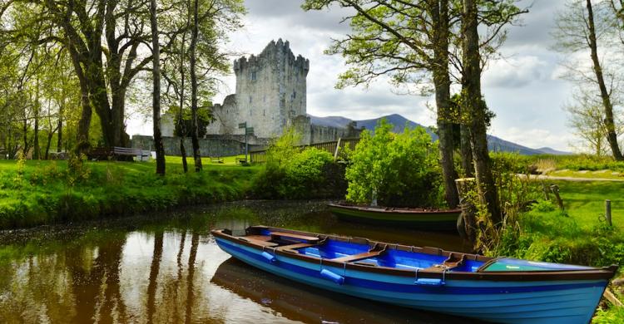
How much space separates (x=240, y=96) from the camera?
5984 centimetres

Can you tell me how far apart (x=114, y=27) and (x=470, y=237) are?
20.0 metres

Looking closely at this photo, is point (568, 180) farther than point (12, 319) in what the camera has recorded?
Yes

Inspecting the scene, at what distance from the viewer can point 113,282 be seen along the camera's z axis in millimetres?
8617

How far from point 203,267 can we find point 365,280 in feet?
14.8

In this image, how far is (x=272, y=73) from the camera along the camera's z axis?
55375mm

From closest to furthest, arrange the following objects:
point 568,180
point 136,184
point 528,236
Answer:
1. point 528,236
2. point 568,180
3. point 136,184

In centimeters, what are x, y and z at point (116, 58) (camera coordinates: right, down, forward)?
(-1044, -554, 2242)

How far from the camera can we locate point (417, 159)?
55.9ft

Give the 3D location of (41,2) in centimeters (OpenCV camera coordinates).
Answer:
(-1169, -691, 1808)

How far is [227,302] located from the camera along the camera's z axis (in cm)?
770

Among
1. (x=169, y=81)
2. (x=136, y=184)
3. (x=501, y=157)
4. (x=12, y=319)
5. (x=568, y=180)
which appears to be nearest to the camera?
(x=12, y=319)

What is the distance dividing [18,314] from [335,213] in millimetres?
12003

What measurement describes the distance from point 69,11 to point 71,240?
1027 cm

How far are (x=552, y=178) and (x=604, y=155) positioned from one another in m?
11.2

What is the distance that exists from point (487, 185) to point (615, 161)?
576 inches

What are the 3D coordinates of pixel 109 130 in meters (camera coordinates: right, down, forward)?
(-11.74, -1.81, 24.28)

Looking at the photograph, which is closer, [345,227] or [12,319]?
[12,319]

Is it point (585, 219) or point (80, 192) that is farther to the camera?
point (80, 192)

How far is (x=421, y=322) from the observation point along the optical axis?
6844mm

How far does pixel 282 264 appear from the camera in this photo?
870cm

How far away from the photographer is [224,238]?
10.2 m

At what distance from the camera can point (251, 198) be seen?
24703 mm
